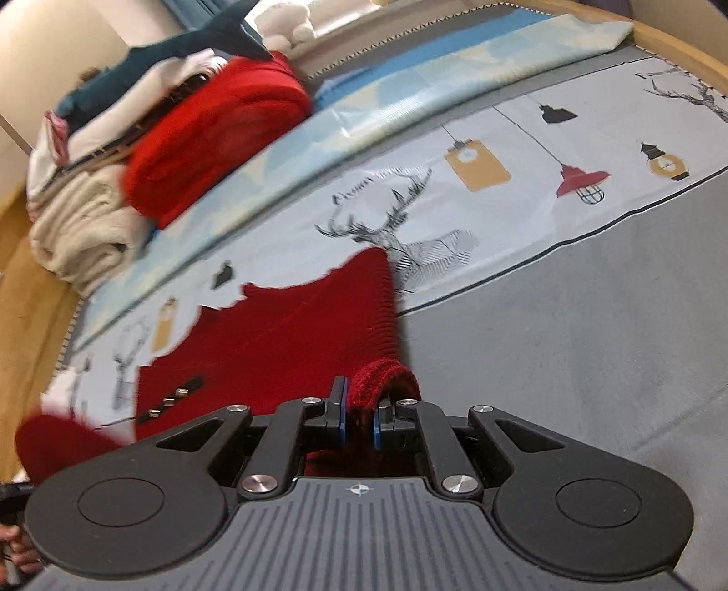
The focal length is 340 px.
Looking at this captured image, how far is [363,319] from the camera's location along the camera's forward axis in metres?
0.322

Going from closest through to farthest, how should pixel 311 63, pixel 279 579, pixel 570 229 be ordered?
pixel 279 579 < pixel 570 229 < pixel 311 63

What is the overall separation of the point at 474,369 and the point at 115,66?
49.31 inches

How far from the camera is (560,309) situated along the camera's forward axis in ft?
0.853

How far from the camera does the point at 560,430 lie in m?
0.211

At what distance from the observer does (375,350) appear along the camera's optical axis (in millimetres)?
297

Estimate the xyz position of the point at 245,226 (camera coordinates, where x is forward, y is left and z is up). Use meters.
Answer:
(0.624, 0.221, 0.154)

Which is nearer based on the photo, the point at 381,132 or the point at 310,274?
the point at 310,274

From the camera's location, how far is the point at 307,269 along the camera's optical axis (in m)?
0.455

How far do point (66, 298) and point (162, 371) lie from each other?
3.488 ft

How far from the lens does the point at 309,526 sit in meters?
0.047

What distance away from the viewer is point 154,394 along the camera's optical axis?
0.424m

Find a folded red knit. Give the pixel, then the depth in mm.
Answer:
(213, 136), 705 mm

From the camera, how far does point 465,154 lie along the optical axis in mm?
427

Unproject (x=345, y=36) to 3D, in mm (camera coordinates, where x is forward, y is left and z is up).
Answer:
(929, 53, 949)

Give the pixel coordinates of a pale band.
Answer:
[523,191]

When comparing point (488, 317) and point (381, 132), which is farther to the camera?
point (381, 132)

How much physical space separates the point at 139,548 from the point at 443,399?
265mm

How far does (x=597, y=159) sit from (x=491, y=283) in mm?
227
